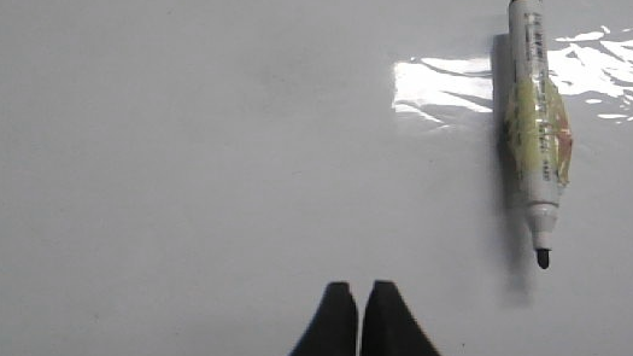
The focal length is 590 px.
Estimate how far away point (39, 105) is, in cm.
28.6
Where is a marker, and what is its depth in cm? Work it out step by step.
Location: (537, 120)
Endpoints: (509, 134), (566, 121)
Size in pixels = √((566 − 509)² + (134 − 121)²) = 58 px
Physical size ≈ 2.6 cm
Depth = focal length × physical size / size in pixels = 590 × 2.6 / 58 = 26.4 cm
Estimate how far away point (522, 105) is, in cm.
26.1
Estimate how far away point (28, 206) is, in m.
0.270
